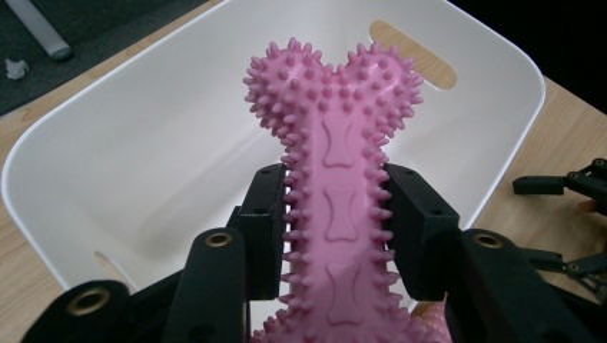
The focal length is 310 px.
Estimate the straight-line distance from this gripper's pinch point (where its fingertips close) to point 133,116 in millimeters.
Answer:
142

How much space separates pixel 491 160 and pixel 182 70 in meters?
0.198

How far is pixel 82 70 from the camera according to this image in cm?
113.0

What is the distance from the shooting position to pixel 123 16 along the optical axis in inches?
49.45

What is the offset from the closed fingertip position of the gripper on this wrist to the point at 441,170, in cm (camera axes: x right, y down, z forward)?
(11.4, -0.8, 16.4)

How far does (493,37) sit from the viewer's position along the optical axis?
197 millimetres

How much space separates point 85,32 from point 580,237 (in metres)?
1.562

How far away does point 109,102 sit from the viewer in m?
0.168

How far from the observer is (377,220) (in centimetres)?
7.7

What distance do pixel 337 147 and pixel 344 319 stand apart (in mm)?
40

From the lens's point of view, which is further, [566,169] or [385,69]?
[566,169]

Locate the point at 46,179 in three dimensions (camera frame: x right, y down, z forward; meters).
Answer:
(-0.130, 0.004, 0.155)

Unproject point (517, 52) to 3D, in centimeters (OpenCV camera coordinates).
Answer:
(13.3, -7.4, 19.1)

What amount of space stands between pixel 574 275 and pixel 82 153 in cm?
35.9

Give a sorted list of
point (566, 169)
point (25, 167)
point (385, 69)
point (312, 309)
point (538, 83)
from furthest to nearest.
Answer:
point (566, 169)
point (538, 83)
point (25, 167)
point (385, 69)
point (312, 309)

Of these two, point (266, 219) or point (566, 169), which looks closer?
point (266, 219)

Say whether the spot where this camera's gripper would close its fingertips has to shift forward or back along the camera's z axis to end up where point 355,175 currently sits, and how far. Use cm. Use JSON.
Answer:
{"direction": "back", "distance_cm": 3.5}

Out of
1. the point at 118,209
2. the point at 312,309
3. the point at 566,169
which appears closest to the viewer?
the point at 312,309

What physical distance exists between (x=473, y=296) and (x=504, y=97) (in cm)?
19.8

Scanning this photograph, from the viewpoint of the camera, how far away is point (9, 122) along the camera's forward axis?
30.2 centimetres

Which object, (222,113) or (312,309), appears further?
(222,113)

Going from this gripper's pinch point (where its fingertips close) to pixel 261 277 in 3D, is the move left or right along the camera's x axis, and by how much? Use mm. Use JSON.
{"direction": "left", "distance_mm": 20}

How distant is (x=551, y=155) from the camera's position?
343 millimetres

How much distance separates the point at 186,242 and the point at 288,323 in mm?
223

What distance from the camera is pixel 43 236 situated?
130 millimetres

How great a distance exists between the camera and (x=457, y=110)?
9.82 inches

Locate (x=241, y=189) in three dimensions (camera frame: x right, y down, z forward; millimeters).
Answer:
(-58, 16, 289)
